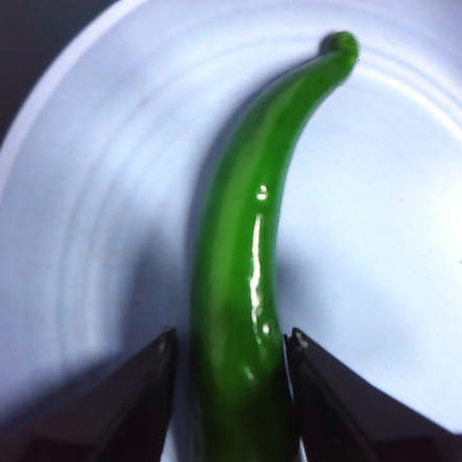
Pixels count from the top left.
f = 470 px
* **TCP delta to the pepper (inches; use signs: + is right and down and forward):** [+0, +0, -1]
